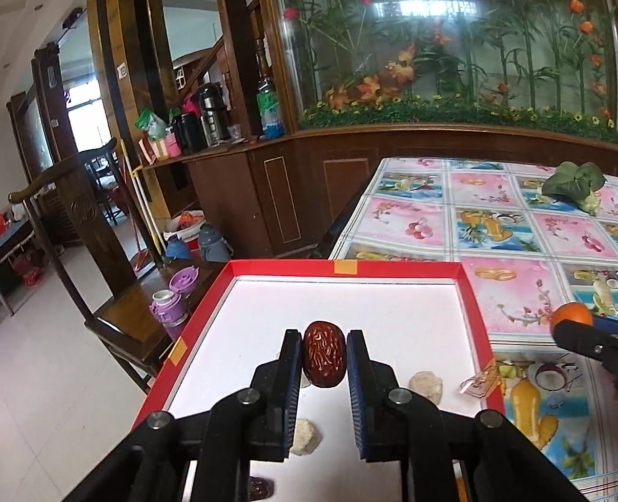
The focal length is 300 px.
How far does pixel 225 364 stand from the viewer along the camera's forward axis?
25.2cm

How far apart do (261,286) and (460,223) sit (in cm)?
30.5

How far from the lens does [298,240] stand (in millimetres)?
1728

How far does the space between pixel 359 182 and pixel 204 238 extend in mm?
888

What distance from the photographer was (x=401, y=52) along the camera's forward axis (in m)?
1.102

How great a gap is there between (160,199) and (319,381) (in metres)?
2.118

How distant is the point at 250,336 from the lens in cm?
27.9

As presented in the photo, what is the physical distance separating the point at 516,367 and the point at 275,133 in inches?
57.46

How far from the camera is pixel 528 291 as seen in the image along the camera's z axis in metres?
0.272

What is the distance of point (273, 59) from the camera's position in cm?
126.3

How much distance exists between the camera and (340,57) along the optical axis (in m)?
1.223

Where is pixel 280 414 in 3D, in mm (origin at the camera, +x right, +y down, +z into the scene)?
(-8, 45, 74)

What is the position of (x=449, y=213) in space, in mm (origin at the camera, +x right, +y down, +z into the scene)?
(228, -62, 451)

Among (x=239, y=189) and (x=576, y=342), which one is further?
(x=239, y=189)

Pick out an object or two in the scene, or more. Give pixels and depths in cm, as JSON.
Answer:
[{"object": "dark red date", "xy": [324, 360], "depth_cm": 11.1}]

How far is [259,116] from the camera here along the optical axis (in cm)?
148.2

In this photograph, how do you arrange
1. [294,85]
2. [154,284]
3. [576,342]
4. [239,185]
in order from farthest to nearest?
[239,185] > [294,85] > [154,284] > [576,342]

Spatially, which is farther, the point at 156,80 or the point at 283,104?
the point at 156,80
